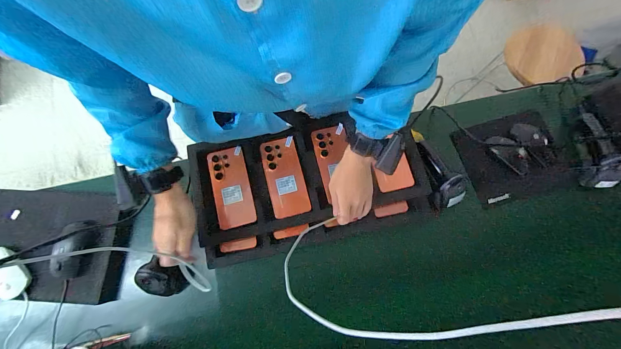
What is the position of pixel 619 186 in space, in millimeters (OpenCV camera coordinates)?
(690, 26, 599)

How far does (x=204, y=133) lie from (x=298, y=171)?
0.658 ft

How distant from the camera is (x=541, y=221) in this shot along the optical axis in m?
0.581

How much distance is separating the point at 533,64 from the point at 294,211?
1075 millimetres

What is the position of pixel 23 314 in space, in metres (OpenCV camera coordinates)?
(-0.565, 0.276, 0.528)

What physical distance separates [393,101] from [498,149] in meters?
0.390

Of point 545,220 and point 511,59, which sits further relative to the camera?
point 511,59

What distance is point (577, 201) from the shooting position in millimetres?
588

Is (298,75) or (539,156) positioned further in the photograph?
(539,156)

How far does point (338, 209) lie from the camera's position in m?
0.512

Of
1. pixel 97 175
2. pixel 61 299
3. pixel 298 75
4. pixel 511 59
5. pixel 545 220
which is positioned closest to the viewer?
pixel 298 75

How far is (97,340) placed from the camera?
20.36 inches

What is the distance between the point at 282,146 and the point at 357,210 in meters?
0.214

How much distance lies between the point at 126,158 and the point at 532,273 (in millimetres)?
798

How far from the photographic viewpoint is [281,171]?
578mm

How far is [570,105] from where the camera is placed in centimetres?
65.8

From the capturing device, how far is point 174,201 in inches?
17.05

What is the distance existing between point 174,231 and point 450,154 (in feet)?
1.977

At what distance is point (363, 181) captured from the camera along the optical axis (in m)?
0.494

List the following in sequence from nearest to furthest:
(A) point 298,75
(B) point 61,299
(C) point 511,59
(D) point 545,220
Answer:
(A) point 298,75
(B) point 61,299
(D) point 545,220
(C) point 511,59

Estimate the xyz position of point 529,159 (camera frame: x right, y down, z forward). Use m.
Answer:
(0.498, -0.034, 0.610)

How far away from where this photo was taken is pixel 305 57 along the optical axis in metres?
0.273
